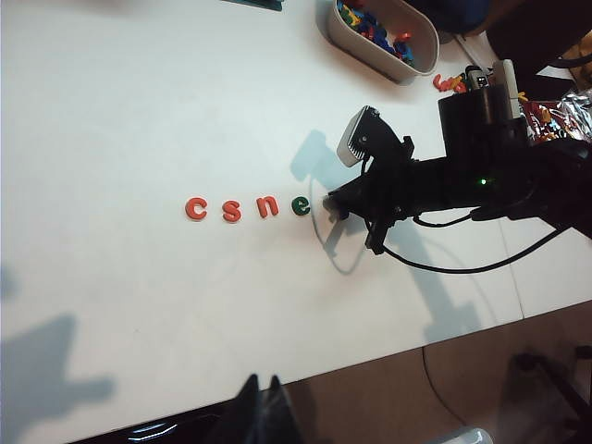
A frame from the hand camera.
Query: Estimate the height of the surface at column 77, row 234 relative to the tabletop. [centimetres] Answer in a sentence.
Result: Its height is 0.0 cm.
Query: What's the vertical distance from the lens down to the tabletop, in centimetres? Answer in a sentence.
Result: The camera is at 44.3 cm.
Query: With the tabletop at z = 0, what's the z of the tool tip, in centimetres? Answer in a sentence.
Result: The drop is 34.9 cm.
